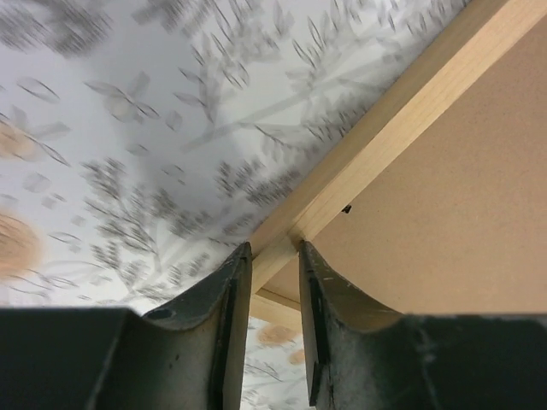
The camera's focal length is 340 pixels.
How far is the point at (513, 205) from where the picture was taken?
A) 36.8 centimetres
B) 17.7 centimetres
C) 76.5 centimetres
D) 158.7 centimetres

B

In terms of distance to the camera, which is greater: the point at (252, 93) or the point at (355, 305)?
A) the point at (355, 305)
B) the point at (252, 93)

B

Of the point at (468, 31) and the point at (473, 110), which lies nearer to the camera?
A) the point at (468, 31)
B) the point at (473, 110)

A

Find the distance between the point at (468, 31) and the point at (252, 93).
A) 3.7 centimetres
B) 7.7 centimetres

B

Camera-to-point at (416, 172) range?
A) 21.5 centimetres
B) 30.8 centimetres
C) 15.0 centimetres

C

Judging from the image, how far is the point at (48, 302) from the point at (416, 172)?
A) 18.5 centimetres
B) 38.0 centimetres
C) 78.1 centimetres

A

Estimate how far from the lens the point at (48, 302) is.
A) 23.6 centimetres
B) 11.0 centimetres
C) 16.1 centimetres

C

